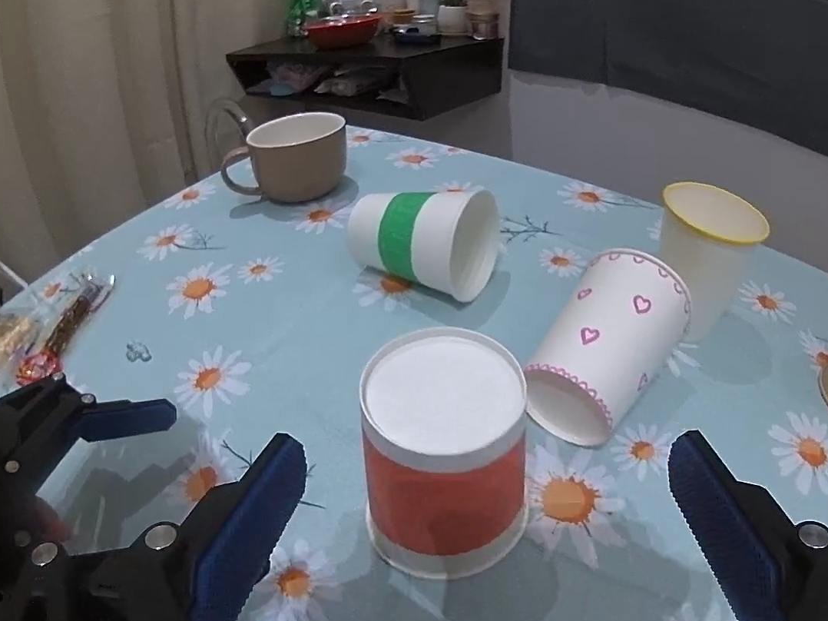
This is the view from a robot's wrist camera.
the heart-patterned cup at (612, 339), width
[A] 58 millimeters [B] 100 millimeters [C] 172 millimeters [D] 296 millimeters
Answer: [A] 58 millimeters
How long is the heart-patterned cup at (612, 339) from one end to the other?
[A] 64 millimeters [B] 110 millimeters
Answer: [B] 110 millimeters
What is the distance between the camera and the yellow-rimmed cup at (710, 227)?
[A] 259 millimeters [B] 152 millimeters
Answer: [A] 259 millimeters
